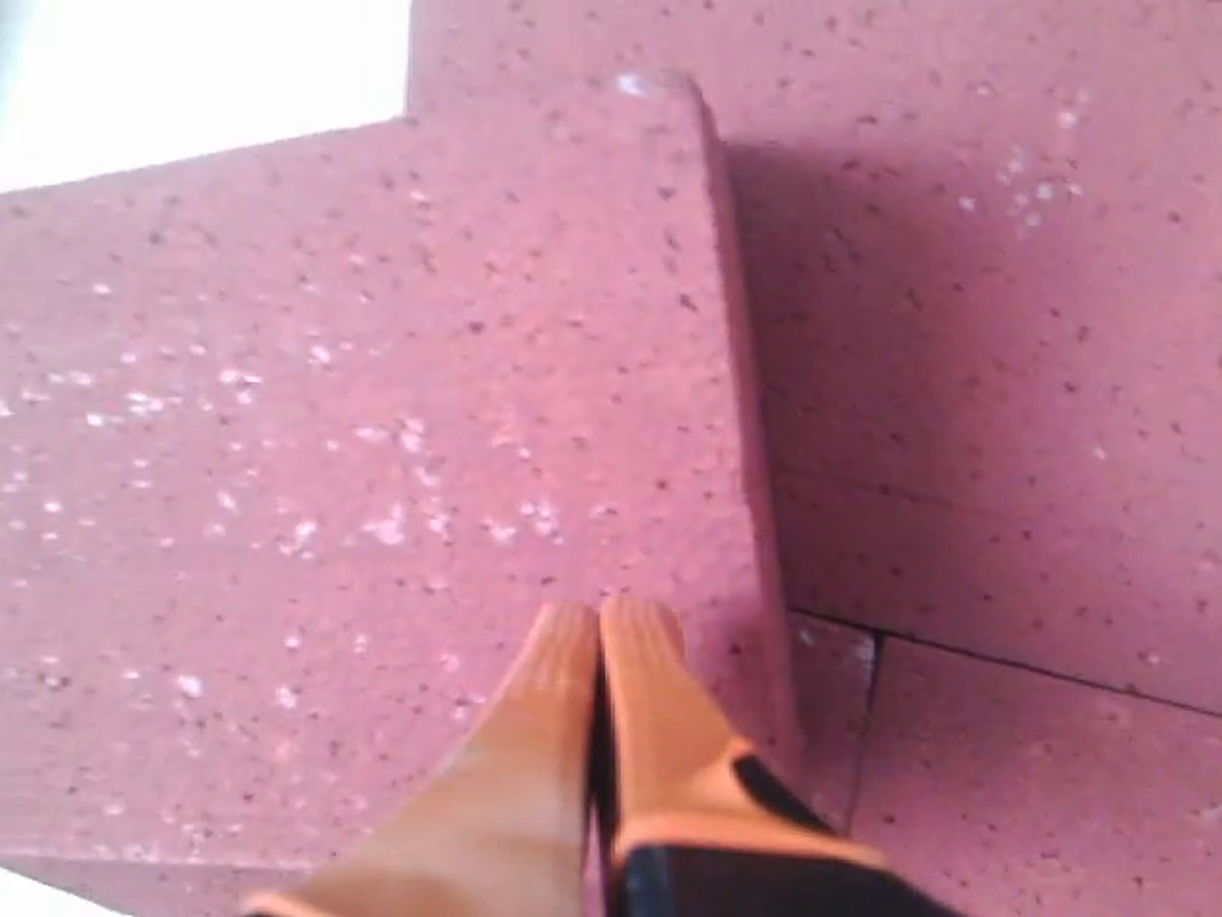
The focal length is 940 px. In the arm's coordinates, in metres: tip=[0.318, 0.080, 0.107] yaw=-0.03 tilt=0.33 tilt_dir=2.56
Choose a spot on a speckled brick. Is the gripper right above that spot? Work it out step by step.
Speckled brick: at (1024, 791)
Spot straight below the gripper: (653, 589)
Gap right in the image ≈ 0.064 m
Gap up in the image ≈ -0.049 m
Image right, in the arm's axes = (cos(yaw), sin(yaw)) = (cos(-0.03), sin(-0.03)) = (1.000, -0.030)
Image up, in the arm's axes = (-sin(yaw), cos(yaw)) = (0.030, 1.000)
Move = gap right × image right + gap up × image up = 0.064 × (1.000, -0.030) + (-0.049) × (0.030, 1.000) = (0.063, -0.051) m
New position = tip + move = (0.318, 0.080) + (0.063, -0.051) = (0.381, 0.029) m
Length of the move = √(0.063² + (-0.051)²) = 0.081 m
Lined up (within 0.02 m)? 0.081 ≥ 0.02, so no
